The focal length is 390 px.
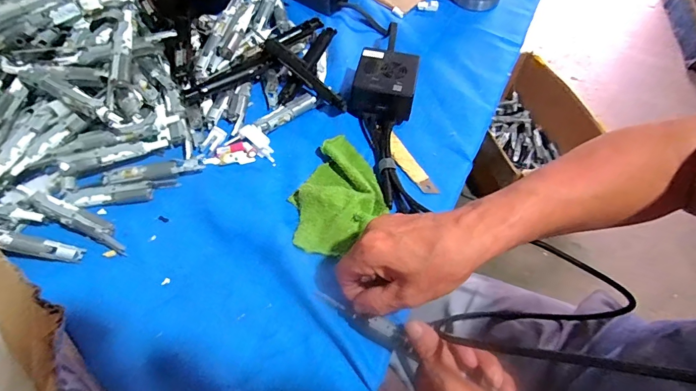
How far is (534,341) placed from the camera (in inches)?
16.00

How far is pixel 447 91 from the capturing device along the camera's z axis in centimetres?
50.9

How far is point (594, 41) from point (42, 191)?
190.3 cm

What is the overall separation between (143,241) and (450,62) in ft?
1.434

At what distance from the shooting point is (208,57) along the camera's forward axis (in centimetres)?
48.7

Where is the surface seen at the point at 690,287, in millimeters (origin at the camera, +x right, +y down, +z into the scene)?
(890, 240, 1037)

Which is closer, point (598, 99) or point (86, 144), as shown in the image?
point (86, 144)

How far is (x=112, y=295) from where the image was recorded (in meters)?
0.355

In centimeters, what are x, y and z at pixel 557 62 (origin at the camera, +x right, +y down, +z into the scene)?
(78.0, -49.5, 147.2)

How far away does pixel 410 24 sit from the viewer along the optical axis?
0.590 m

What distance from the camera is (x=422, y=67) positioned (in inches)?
20.57

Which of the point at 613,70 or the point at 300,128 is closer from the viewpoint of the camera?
the point at 300,128

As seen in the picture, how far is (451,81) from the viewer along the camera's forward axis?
1.695 ft

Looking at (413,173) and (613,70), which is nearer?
(413,173)

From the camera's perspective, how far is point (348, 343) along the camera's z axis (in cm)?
34.2

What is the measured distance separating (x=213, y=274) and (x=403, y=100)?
277 millimetres

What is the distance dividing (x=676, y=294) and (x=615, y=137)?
1003mm

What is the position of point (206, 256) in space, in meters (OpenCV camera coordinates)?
(-0.139, 0.059, 0.379)

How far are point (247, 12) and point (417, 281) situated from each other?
0.439 meters

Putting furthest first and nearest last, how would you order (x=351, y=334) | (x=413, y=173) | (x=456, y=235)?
(x=413, y=173) > (x=351, y=334) > (x=456, y=235)

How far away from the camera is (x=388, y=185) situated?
1.379 ft

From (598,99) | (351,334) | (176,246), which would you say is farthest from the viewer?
(598,99)

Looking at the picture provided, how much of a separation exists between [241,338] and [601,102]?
57.08 inches
